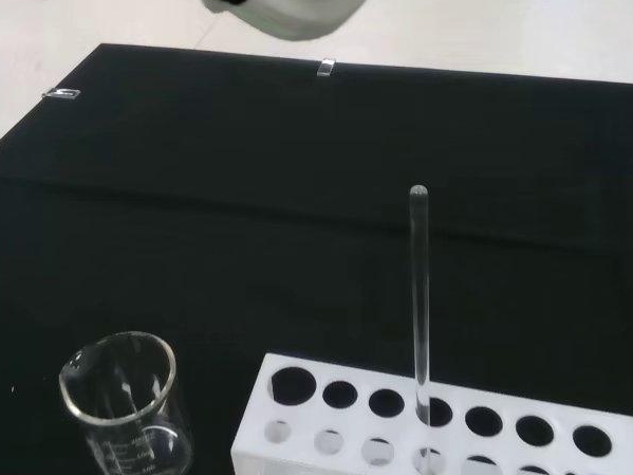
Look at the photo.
> Okay, point (x=488, y=130) versus point (x=470, y=42): which one's closer to the camera?
Point (x=488, y=130) is closer.
> Distance of the rod at (x=420, y=290) from the lens?
33.1 cm.
> Judging from the image, how far is the rod at (x=420, y=290) from the rack at (x=323, y=466)?
Somewhere around 11.5 cm.
> Camera distance of the rack at (x=323, y=466)?
Estimated at 36.1 cm.
> Could you estimate how far point (x=432, y=248) is from the camera?
61.5 cm or so.
> is the camera less than 190 cm away from point (x=443, y=119)
(yes/no)
yes
> Point (x=504, y=375) further away than point (x=629, y=237)? (yes/no)
no
> Point (x=512, y=185) — depth?
The depth is 68.2 cm.
